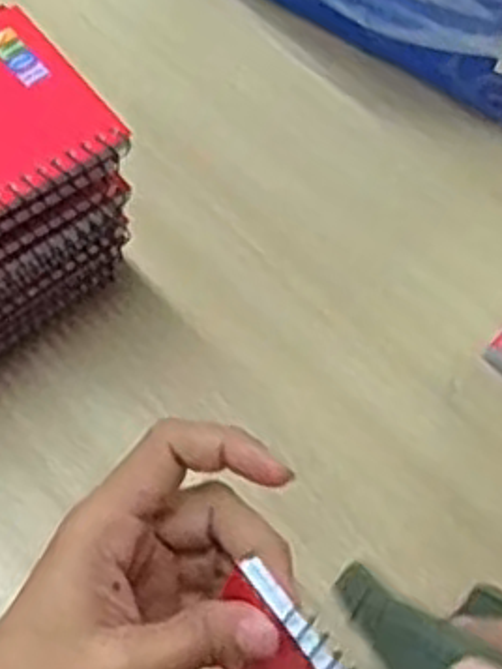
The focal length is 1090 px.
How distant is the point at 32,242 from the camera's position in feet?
1.32

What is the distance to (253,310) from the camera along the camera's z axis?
0.50 meters

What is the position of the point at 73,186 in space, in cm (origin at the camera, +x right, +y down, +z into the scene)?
(-6.5, -5.4, 39.3)

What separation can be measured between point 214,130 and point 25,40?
16.8 centimetres

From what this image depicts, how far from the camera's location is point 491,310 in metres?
0.52

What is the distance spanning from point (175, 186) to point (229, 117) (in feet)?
0.20

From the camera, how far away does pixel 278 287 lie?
20.24 inches

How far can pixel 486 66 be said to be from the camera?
54.1 cm

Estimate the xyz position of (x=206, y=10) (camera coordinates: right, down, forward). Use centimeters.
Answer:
(-2.4, -18.3, 60.1)

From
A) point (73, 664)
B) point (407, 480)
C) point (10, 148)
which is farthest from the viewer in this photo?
point (407, 480)

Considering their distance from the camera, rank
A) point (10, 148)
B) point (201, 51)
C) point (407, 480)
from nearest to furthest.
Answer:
point (10, 148) → point (407, 480) → point (201, 51)

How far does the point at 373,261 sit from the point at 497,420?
9.8cm

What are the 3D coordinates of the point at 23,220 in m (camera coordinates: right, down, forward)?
(-0.082, -0.041, 0.386)

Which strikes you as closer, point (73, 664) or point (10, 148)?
point (73, 664)

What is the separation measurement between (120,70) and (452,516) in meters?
0.28

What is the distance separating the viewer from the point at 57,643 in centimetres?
35.5

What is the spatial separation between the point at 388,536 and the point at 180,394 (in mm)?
103

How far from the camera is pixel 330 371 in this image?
0.49m

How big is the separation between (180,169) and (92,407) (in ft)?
0.45

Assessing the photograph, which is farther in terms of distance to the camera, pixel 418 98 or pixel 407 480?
pixel 418 98

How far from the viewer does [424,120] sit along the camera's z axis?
59.5 cm

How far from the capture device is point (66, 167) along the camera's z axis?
1.265 feet
